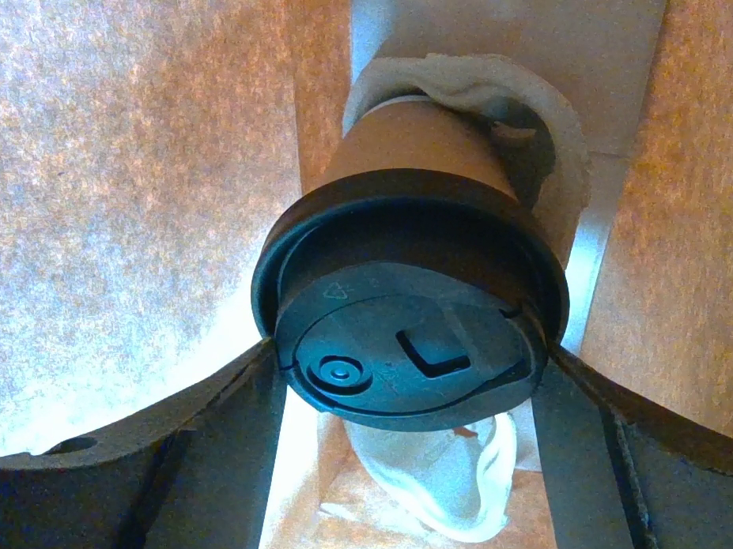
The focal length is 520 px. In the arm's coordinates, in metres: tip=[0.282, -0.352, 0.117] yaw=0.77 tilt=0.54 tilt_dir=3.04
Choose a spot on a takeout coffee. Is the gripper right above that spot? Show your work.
Takeout coffee: at (418, 143)
Going straight down, the gripper lands at: (411, 354)
Offset right in the picture ~ -0.011 m
Offset up in the picture ~ 0.054 m
Picture right, in the arm's axes = (cos(yaw), sin(yaw)) = (cos(0.77), sin(0.77)) = (0.718, 0.696)
Picture up, in the arm's axes = (-sin(yaw), cos(yaw)) = (-0.696, 0.718)
Move = offset right * picture right + offset up * picture up = -0.011 * (0.718, 0.696) + 0.054 * (-0.696, 0.718) = (-0.045, 0.031) m
Goal = tip + move = (0.282, -0.352) + (-0.045, 0.031) = (0.237, -0.321) m
Length of the move = sqrt((-0.045)**2 + 0.031**2) = 0.055 m
Lined up (within 0.02 m)? 0.055 >= 0.02, so no
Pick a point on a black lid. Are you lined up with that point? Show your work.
Black lid: at (407, 344)
Going straight down, the gripper lands at: (411, 354)
Offset right in the picture ~ 0.006 m
Offset up in the picture ~ 0.015 m
Picture right, in the arm's axes = (cos(yaw), sin(yaw)) = (cos(0.77), sin(0.77)) = (0.718, 0.696)
Picture up, in the arm's axes = (-sin(yaw), cos(yaw)) = (-0.696, 0.718)
Move = offset right * picture right + offset up * picture up = 0.006 * (0.718, 0.696) + 0.015 * (-0.696, 0.718) = (-0.006, 0.015) m
Goal = tip + move = (0.282, -0.352) + (-0.006, 0.015) = (0.276, -0.337) m
Length of the move = sqrt((-0.006)**2 + 0.015**2) = 0.016 m
Lined up (within 0.02 m)? 0.016 < 0.02, so yes
